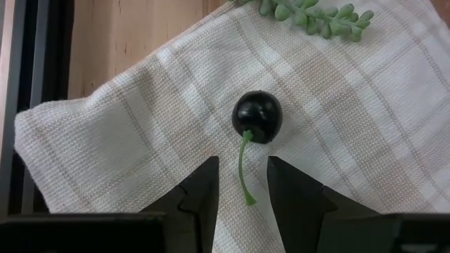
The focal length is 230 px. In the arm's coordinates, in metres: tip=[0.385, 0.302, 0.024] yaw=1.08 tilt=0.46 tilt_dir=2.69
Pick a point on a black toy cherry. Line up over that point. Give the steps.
Black toy cherry: pixel (256, 115)
Going straight down, the gripper lands at: (246, 167)
Offset right in the image ~ 0.003 m
Offset up in the image ~ 0.023 m
Image right, in the arm's axes = (cos(yaw), sin(yaw)) = (cos(1.08), sin(1.08)) = (0.471, 0.882)
Image up, in the arm's axes = (-sin(yaw), cos(yaw)) = (-0.882, 0.471)
Move = offset right * image right + offset up * image up = 0.003 * (0.471, 0.882) + 0.023 * (-0.882, 0.471) = (-0.019, 0.013) m
Goal = tip + move = (0.385, 0.302) + (-0.019, 0.013) = (0.366, 0.315) m
Length of the move = sqrt((-0.019)**2 + 0.013**2) = 0.023 m
Lined up to begin with (within 0.02 m)? 0.023 >= 0.02, so no
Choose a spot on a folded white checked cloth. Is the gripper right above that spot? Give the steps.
Folded white checked cloth: pixel (140, 133)
Going straight down, the gripper lands at: (246, 167)
Offset right in the image ~ -0.054 m
Offset up in the image ~ 0.016 m
Image right, in the arm's axes = (cos(yaw), sin(yaw)) = (cos(1.08), sin(1.08)) = (0.471, 0.882)
Image up, in the arm's axes = (-sin(yaw), cos(yaw)) = (-0.882, 0.471)
Move = offset right * image right + offset up * image up = -0.054 * (0.471, 0.882) + 0.016 * (-0.882, 0.471) = (-0.040, -0.040) m
Goal = tip + move = (0.385, 0.302) + (-0.040, -0.040) = (0.345, 0.262) m
Length of the move = sqrt((-0.040)**2 + (-0.040)**2) = 0.057 m
Lined up (within 0.02 m)? 0.057 >= 0.02, so no
